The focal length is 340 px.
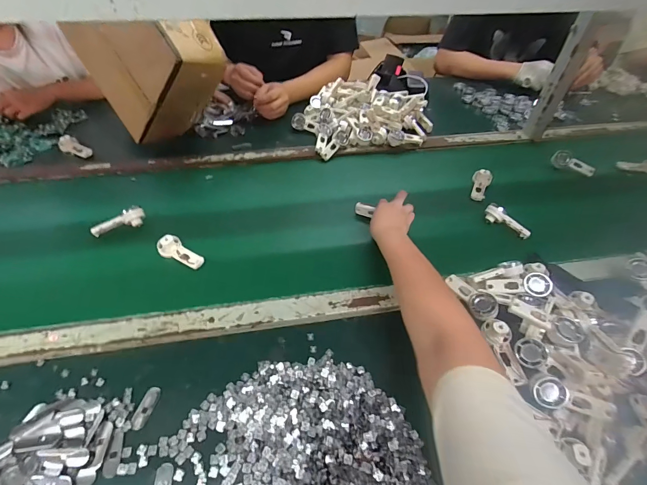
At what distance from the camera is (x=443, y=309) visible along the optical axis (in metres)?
0.405

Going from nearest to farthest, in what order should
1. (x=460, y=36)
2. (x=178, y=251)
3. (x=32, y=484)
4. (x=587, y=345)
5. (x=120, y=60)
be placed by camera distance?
(x=32, y=484)
(x=587, y=345)
(x=178, y=251)
(x=120, y=60)
(x=460, y=36)

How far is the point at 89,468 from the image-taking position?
388 millimetres

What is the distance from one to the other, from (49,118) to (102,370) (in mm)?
803

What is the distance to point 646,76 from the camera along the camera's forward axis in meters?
1.130

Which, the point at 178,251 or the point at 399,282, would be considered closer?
the point at 399,282

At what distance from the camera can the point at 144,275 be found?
729 mm

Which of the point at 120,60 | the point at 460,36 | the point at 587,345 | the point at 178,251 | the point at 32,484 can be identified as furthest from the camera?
the point at 460,36

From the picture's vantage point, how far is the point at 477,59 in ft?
3.599

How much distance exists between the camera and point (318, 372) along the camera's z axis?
1.550 feet

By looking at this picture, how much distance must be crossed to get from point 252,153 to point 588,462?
793mm

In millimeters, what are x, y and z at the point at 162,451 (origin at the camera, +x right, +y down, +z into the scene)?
(-192, 250, 406)

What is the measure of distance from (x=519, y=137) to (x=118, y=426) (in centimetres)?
103.0

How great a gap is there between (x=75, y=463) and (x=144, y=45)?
2.230ft

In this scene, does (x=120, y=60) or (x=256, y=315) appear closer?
(x=256, y=315)

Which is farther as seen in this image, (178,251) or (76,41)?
(76,41)

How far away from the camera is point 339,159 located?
82.4 cm

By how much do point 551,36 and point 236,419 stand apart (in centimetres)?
147.1

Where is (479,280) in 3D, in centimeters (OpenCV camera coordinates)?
(25.7, 6.3, 56.1)

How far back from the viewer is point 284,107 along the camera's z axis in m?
0.925

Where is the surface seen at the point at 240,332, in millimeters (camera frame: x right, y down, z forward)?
(-125, 136, 514)

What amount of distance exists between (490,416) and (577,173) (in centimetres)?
72.9

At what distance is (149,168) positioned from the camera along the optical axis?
78.1cm
